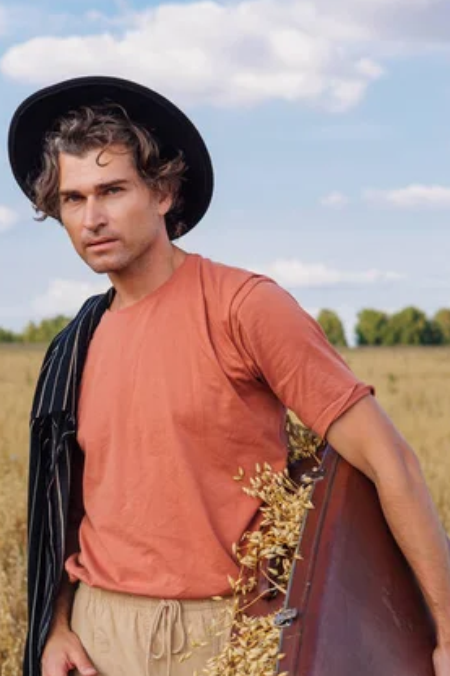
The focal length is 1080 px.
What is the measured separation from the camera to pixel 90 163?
2273 mm

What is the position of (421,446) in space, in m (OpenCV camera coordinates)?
(2.11, 1.16, 11.58)

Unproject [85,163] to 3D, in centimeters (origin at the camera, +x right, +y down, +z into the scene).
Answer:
(-29, -37, 228)

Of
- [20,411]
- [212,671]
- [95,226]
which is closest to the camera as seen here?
[212,671]

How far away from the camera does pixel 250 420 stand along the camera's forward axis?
2130 mm

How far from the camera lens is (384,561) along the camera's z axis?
80.1 inches

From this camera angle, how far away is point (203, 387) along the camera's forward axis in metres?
2.11

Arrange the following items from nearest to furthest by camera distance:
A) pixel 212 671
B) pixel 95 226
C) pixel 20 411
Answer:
pixel 212 671
pixel 95 226
pixel 20 411

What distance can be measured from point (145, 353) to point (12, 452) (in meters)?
8.83

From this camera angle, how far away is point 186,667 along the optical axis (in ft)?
6.83

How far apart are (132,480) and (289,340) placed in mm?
448

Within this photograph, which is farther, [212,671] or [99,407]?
[99,407]

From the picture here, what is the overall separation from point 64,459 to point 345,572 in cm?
76

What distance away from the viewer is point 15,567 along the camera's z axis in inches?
224

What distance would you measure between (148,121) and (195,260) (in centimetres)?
35

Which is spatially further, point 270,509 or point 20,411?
point 20,411

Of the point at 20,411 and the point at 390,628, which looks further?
the point at 20,411

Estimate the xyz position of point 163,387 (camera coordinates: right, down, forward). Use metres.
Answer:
(-0.12, 0.10, 2.14)

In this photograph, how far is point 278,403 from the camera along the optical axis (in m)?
2.21

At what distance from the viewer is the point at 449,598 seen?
2.06 m

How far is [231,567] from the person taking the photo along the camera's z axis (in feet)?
6.86

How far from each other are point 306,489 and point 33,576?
76cm

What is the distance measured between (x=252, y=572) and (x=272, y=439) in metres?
0.27
